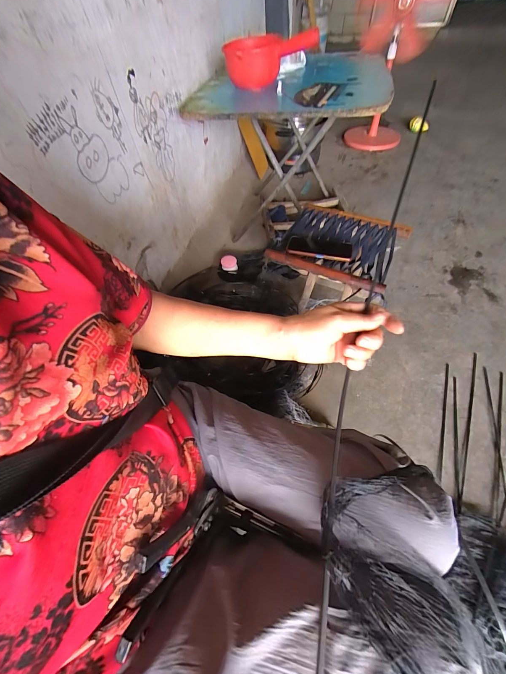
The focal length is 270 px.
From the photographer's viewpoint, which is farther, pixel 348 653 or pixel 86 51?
pixel 86 51

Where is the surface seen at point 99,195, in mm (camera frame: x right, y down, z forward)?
(-332, -306, 590)

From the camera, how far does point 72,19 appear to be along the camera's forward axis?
47.9cm

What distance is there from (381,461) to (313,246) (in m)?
0.578

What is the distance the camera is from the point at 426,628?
0.222 metres

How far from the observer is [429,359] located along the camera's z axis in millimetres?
806

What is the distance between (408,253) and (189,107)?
2.910ft

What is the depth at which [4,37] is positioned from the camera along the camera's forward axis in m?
0.393

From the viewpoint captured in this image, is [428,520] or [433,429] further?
[433,429]

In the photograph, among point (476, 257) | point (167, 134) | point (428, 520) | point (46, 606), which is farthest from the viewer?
point (476, 257)

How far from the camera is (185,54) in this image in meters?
0.809

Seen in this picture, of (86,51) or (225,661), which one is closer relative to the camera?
(225,661)

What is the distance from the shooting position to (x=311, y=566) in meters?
0.285

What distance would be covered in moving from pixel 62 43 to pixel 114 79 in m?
0.127

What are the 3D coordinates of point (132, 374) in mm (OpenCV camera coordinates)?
(-106, 33, 238)

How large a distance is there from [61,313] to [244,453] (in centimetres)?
25.7

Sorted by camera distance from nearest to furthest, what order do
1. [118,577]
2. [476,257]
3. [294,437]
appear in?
[118,577]
[294,437]
[476,257]

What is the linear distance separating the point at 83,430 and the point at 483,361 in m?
0.993

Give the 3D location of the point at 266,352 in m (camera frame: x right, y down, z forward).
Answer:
(0.017, 0.020, 0.351)

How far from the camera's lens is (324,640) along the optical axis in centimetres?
23.3

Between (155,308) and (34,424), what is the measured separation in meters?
0.217

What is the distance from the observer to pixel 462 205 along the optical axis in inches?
48.79

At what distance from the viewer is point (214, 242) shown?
3.717 feet
